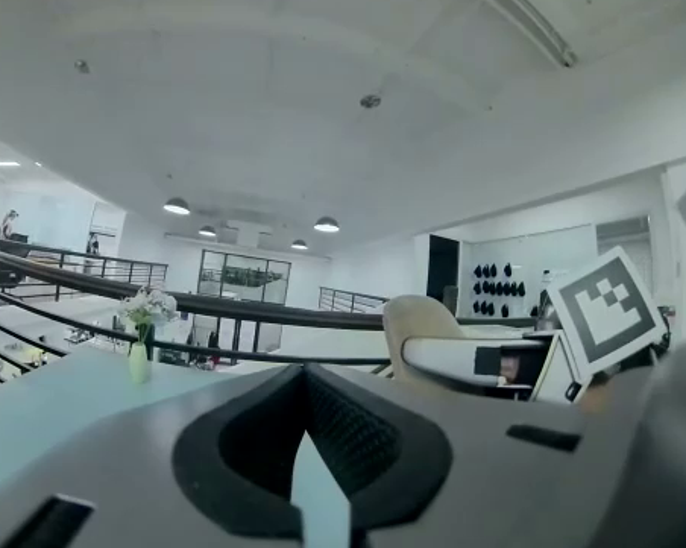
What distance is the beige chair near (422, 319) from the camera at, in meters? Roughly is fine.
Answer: ~0.24 m.
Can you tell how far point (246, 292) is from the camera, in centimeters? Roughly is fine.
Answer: ~687 cm.
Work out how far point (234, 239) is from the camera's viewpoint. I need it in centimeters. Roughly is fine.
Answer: ~592 cm.
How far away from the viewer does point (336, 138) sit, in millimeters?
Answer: ~3130 mm.
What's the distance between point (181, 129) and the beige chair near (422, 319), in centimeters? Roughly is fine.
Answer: ~417 cm.
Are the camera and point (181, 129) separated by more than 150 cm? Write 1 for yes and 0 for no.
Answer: 1
